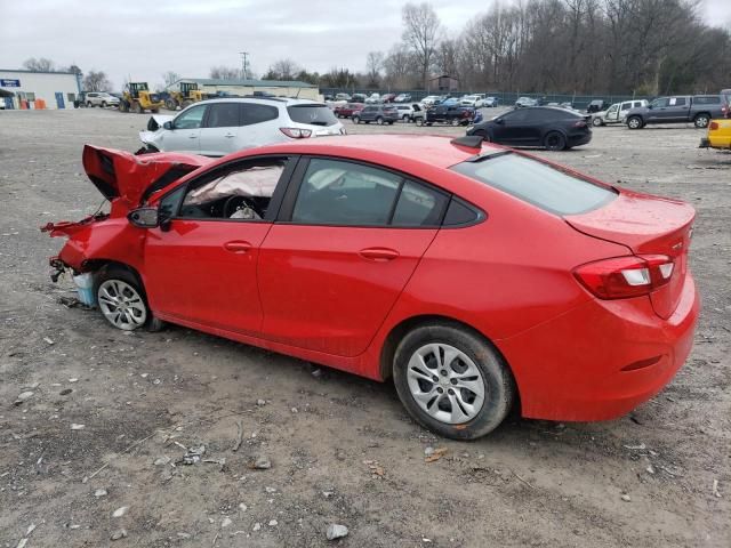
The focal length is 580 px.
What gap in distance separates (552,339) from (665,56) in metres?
89.9

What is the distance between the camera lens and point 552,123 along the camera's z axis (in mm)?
19922

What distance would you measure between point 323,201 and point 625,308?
1.78 m

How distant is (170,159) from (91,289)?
1358 millimetres

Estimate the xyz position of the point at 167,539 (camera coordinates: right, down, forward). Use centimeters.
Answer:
(-87, 116, 253)

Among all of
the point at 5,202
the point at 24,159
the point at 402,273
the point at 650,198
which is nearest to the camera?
the point at 402,273

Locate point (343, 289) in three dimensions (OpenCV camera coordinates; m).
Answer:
(-0.13, 0.09, 3.30)

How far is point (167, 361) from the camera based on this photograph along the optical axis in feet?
14.0

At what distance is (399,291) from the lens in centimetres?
309

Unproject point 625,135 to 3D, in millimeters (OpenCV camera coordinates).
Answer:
(12583, -6720, 27984)

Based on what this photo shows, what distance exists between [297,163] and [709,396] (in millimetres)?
2959

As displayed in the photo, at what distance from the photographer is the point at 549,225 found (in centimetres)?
281

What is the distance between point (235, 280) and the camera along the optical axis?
3809 millimetres

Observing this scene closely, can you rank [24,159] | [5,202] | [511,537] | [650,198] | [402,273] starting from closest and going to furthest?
1. [511,537]
2. [402,273]
3. [650,198]
4. [5,202]
5. [24,159]

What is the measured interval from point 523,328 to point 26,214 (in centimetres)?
914

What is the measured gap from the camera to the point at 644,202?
346 cm

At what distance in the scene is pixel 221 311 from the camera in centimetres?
399

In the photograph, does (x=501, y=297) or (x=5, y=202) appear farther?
(x=5, y=202)

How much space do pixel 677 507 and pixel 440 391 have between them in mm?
1220

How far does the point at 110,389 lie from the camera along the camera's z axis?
383 cm

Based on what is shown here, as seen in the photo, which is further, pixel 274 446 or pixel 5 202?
pixel 5 202

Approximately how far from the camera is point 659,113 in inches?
1233

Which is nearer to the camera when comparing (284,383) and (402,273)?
(402,273)
